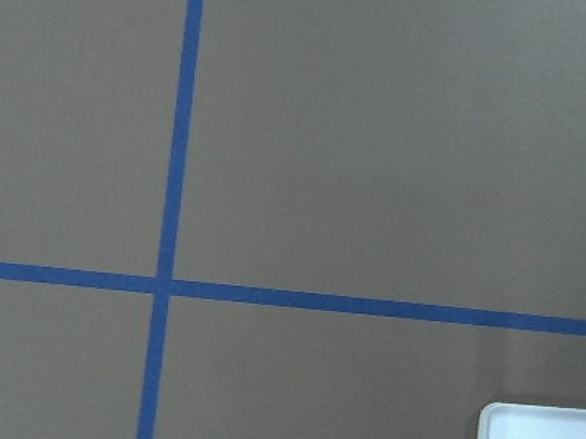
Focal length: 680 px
**Question:** Is the surface at 541,68 less than 100cm from the camera?
**Answer:** Yes.

**Question:** Find the distance between the surface at 405,267 and the camera. Tell me briefly.
**Answer:** It's roughly 44.0cm from the lens.

**Question:** The surface at 488,425 — depth? Tell me briefly.
**Answer:** 43.7cm, roughly.

**Question:** Looking at this photo, what's the depth of the surface at 343,37? Tell me briefly.
**Answer:** 44.8cm.

**Question:** Report the depth value at the surface at 327,318. Tell me briefly.
**Answer:** Roughly 42.8cm from the viewpoint.

**Question:** how far apart the surface at 504,158 and the surface at 541,68
Tell me briefly.
**Answer:** The distance is about 6.6cm.

**Question:** How far is the surface at 418,229 located from the surface at 327,318? Tell me briefly.
**Answer:** 8.2cm or so.

**Question:** How far away from the viewer does the surface at 504,158 sit? Tell me briefly.
**Answer:** About 45.9cm from the camera.

